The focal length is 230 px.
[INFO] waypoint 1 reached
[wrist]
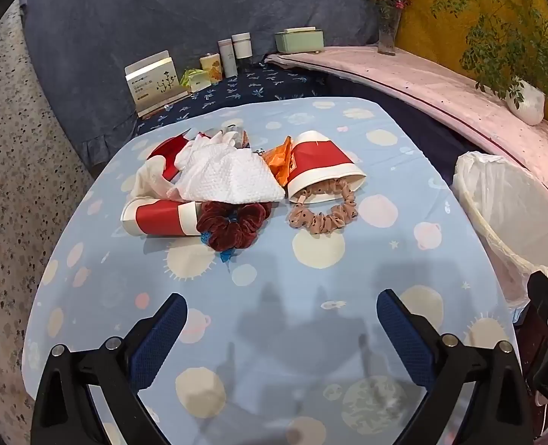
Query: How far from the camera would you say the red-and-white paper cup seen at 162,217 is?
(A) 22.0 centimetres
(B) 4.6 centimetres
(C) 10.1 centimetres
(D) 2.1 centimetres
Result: A
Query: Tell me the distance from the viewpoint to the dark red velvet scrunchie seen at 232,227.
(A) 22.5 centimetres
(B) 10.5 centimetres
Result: A
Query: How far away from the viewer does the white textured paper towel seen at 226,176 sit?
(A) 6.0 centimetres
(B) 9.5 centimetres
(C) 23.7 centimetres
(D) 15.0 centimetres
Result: C
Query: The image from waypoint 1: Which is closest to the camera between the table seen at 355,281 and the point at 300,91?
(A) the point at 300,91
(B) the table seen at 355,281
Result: B
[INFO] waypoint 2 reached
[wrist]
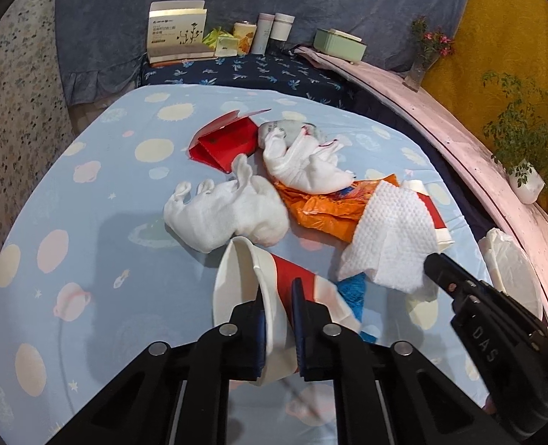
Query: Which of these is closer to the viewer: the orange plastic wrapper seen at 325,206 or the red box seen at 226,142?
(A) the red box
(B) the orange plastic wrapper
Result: B
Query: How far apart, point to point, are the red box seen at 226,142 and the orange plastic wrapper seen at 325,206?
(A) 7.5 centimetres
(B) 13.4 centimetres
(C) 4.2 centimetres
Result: B
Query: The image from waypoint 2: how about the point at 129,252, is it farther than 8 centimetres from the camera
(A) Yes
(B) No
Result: A
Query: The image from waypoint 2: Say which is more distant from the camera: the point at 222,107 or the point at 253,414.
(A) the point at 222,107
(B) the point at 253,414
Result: A
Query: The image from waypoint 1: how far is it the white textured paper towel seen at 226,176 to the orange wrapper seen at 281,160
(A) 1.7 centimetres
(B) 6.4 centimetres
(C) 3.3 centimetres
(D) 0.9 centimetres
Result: B
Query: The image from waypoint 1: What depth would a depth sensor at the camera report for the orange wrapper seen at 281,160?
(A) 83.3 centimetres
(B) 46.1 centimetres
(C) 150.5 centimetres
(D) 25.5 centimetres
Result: D
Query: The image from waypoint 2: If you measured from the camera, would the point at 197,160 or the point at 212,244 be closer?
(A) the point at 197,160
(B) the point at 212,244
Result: B
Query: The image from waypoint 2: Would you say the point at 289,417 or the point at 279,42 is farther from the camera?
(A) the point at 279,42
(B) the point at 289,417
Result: A
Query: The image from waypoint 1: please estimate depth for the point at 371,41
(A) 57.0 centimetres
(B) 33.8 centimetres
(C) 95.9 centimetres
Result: C
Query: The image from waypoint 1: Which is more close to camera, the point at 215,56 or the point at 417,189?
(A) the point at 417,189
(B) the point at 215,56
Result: A
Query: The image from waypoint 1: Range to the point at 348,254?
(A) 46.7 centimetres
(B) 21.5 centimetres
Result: B
